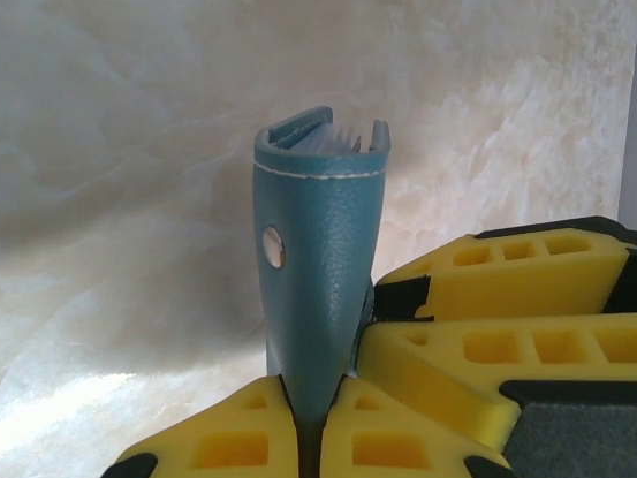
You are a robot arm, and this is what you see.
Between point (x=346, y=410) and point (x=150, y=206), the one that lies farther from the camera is point (x=150, y=206).
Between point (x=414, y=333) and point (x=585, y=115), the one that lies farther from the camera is point (x=585, y=115).
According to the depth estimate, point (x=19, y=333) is 117 millimeters from the camera.
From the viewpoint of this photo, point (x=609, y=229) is 122 millimeters away.
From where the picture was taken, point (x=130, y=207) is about 132 millimeters away.
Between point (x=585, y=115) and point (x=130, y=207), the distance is 389 millimeters.
